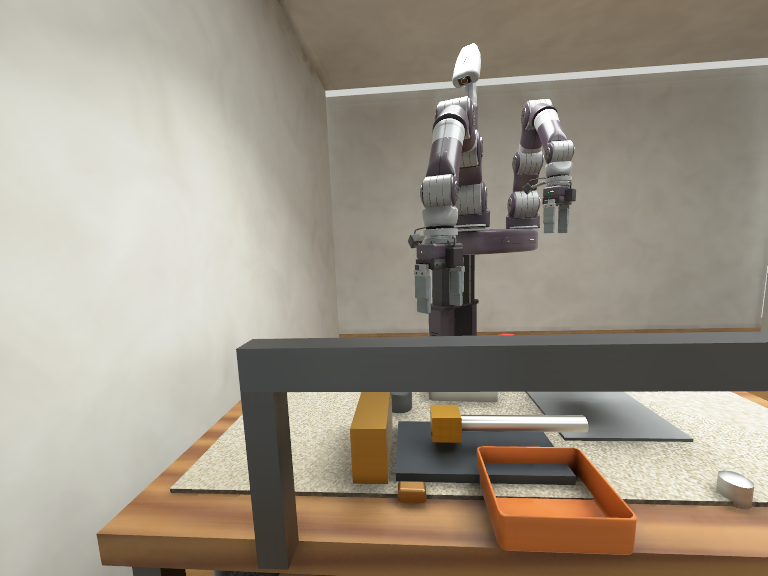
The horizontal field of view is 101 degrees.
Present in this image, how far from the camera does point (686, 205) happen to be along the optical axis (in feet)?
12.346

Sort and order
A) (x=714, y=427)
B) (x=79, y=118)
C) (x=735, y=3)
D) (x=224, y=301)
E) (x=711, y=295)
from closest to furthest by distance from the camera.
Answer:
(x=714, y=427) → (x=79, y=118) → (x=224, y=301) → (x=735, y=3) → (x=711, y=295)

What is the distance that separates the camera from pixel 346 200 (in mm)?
4040

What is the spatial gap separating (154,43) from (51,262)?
0.903 meters

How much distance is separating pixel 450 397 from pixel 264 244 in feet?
5.678

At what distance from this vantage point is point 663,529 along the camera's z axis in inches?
13.05

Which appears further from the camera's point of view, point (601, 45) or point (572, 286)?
point (572, 286)

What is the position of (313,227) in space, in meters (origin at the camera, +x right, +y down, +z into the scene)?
(-0.686, -0.589, 3.079)

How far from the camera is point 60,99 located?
83.5 centimetres

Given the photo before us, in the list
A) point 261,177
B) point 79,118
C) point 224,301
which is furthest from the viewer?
point 261,177

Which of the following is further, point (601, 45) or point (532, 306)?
point (532, 306)

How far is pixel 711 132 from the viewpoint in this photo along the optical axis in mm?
3642

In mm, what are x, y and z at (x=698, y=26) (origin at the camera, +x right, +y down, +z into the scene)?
(2779, -2311, 2795)

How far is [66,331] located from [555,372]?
1.136 meters

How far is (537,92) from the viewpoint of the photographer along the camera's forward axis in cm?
371.7

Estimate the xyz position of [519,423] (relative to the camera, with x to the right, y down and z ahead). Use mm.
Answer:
(186, 186, 435)

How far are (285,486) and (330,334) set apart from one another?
3389 millimetres

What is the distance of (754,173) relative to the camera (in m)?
3.666

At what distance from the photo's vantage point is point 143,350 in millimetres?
1075

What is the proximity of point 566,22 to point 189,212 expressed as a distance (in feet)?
10.964

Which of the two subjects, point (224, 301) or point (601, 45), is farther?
point (601, 45)

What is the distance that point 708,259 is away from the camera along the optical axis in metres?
3.825

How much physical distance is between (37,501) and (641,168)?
5263 mm
